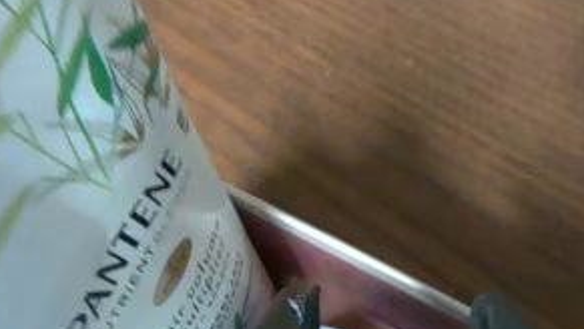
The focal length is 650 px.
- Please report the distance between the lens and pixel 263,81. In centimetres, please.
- 28.0 cm.
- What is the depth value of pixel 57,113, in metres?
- 0.088 m.
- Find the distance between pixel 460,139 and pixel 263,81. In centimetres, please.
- 8.7 cm.
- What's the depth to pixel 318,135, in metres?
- 0.269 m.
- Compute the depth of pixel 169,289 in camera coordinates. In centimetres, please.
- 12.4 cm.
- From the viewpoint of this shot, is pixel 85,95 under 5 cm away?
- No.
